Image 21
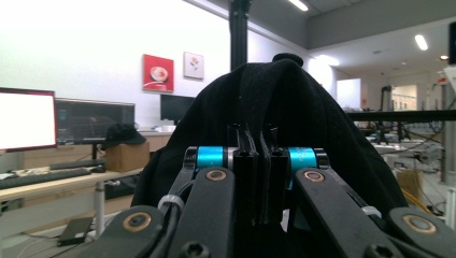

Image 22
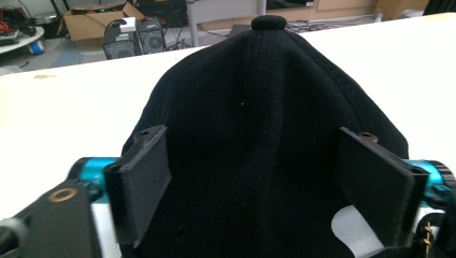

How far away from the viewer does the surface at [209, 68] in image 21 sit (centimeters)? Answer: Around 401 cm.
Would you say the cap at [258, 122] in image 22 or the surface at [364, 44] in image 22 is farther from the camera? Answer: The surface at [364, 44] in image 22 is more distant.
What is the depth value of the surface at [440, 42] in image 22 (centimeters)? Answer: 38 cm from the camera.
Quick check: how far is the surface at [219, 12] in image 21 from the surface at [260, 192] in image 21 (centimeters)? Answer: Straight line: 460 cm.
